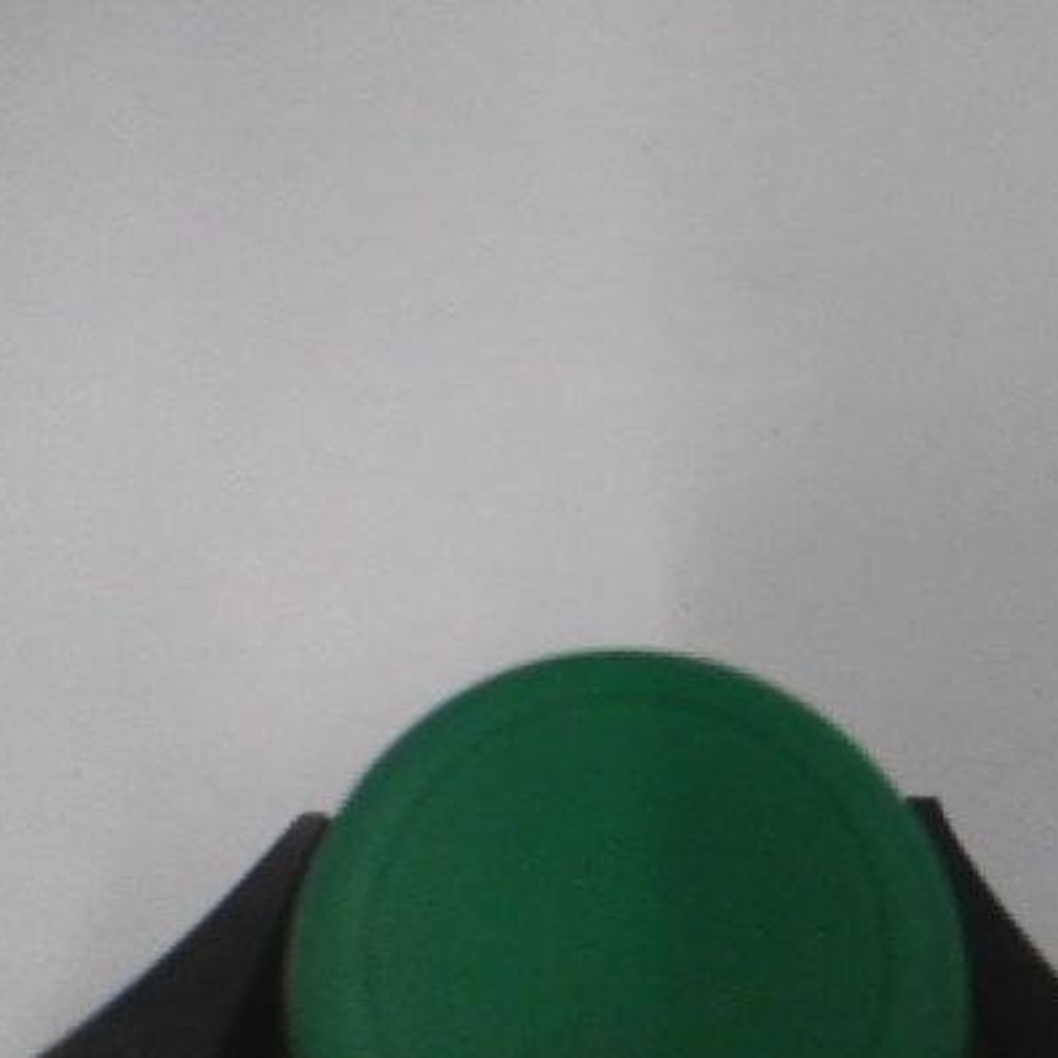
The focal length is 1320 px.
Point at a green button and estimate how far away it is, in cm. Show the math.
Location: (626, 992)
Endpoints: (289, 956), (963, 956)
Span in the image = 963 − 289 = 674 px
Actual span ≈ 4.0 cm
Depth = focal length × actual span / span in the image = 1320 × 4.0 / 674 = 7.8 cm
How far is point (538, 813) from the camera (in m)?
0.082
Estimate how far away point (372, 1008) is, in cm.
7.6
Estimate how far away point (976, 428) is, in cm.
18.5
